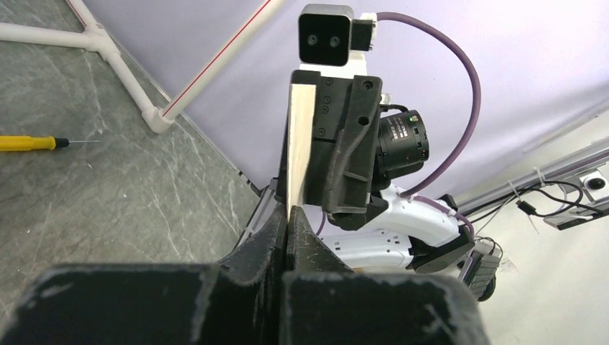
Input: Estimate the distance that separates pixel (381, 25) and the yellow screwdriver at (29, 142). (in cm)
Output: 60.8 centimeters
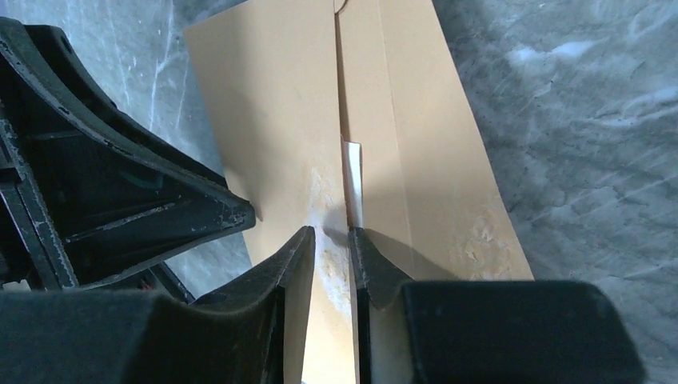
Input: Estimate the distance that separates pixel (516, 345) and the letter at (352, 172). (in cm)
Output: 10.9 centimeters
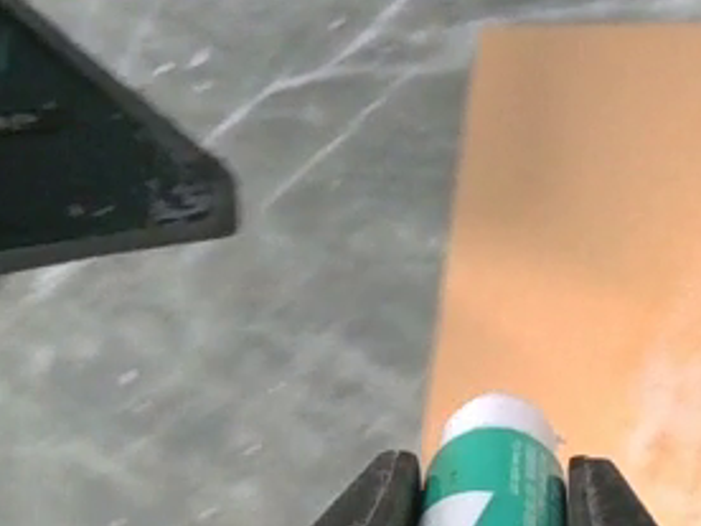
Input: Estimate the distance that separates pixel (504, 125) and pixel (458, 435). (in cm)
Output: 17.5 centimeters
